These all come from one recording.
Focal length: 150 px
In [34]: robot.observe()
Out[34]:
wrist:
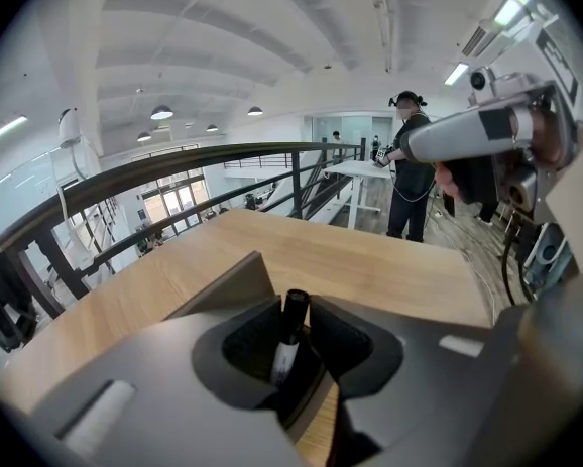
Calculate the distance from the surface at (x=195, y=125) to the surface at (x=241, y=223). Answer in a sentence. The segment joining the surface at (x=195, y=125) and the surface at (x=241, y=223) has a length of 6.88 m.
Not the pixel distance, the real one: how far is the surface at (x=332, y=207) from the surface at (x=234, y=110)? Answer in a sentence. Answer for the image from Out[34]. The distance separating the surface at (x=332, y=207) and the surface at (x=234, y=110) is roughly 6.06 m.
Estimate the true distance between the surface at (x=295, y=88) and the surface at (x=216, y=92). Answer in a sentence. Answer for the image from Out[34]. The Euclidean distance from the surface at (x=295, y=88) to the surface at (x=216, y=92) measures 2.59 m.
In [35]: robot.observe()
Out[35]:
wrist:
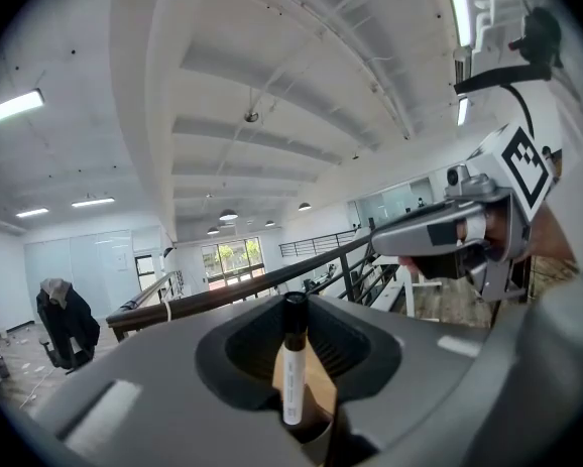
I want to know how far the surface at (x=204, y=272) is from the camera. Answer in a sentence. In camera coordinates, the surface at (x=204, y=272) has a depth of 5.72 m.
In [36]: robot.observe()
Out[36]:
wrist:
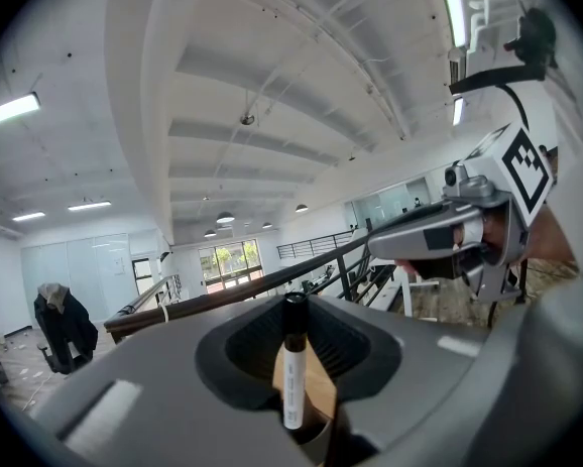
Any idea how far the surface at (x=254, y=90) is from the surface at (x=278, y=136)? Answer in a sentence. The surface at (x=254, y=90) and the surface at (x=278, y=136) sit about 1.63 m from each other.
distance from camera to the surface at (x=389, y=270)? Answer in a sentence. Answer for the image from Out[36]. The range from the camera to the surface at (x=389, y=270) is 2.09 m.
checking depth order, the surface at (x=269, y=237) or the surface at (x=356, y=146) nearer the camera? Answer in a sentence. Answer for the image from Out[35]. Comparing how far the surface at (x=269, y=237) and the surface at (x=356, y=146) are from the camera, the nearer is the surface at (x=356, y=146).
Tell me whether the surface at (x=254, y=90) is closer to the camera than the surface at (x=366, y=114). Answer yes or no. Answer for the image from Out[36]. yes
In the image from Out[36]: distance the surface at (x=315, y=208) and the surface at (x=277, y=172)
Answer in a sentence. The surface at (x=315, y=208) and the surface at (x=277, y=172) sit about 2.13 m from each other.
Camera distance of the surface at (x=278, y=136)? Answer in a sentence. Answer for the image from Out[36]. The surface at (x=278, y=136) lies at roughly 3.20 m from the camera.
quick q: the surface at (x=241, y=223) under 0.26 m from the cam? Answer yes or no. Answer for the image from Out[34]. no
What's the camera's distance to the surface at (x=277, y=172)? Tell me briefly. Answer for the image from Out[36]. The depth at the surface at (x=277, y=172) is 5.01 m.
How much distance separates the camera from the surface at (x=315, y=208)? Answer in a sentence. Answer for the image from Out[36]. The surface at (x=315, y=208) has a depth from the camera of 6.14 m.
